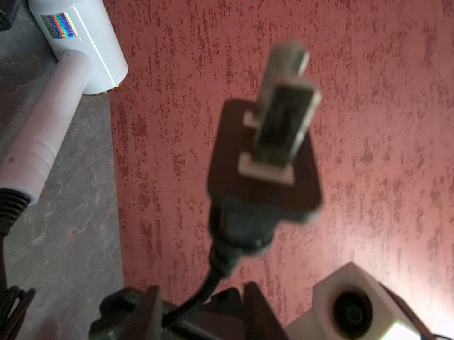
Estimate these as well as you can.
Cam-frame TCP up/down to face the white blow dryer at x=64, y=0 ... up
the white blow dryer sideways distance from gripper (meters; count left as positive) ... 0.14
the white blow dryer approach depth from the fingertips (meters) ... 0.23
